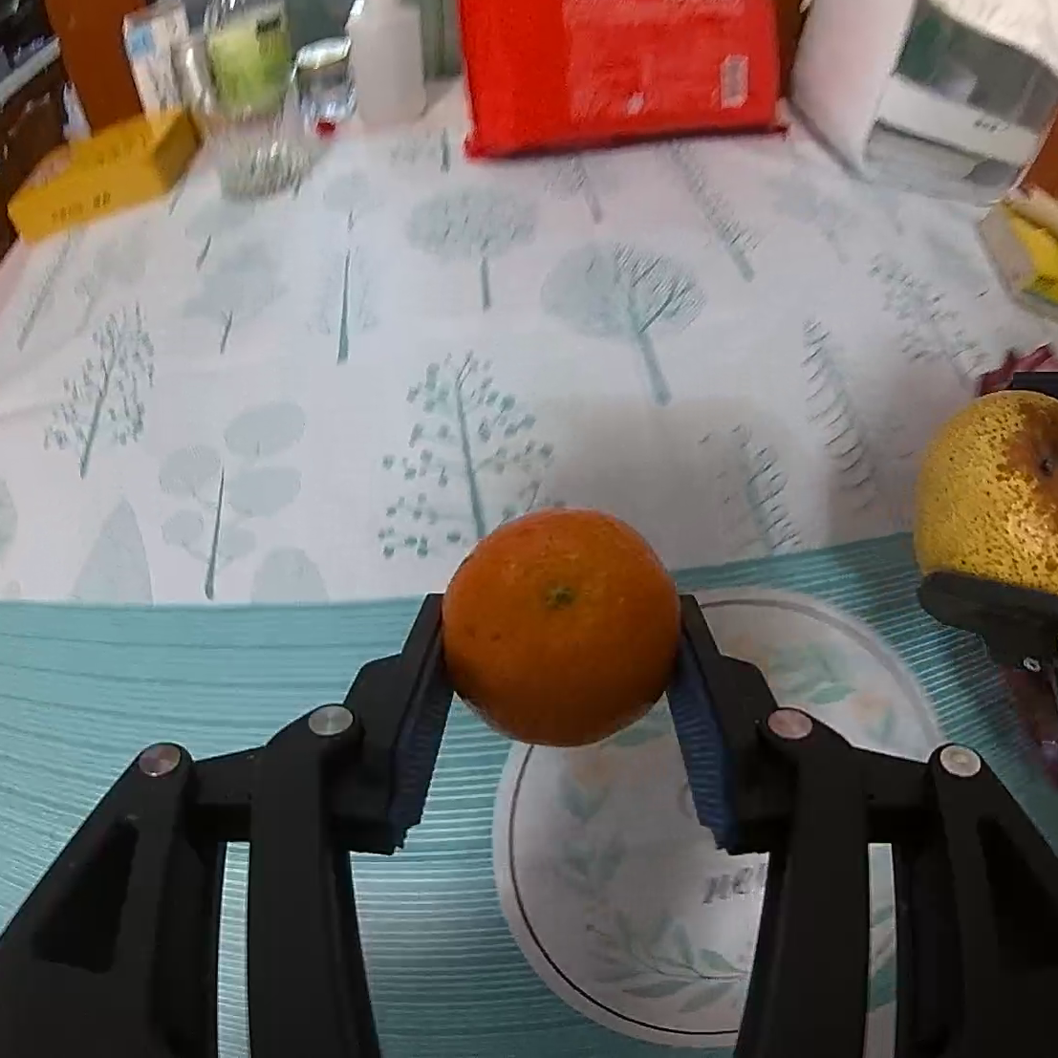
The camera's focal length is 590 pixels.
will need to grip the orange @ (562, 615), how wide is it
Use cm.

It measures about 4.2 centimetres.

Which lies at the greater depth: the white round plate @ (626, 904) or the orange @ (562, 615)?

Probably the white round plate.

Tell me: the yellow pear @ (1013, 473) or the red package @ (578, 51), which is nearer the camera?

The yellow pear is nearer the lens.

